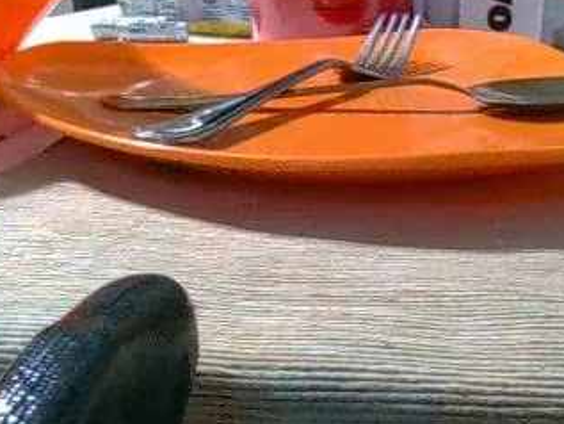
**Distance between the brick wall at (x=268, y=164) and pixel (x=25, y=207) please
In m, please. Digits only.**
not in frame

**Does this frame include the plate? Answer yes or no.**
yes

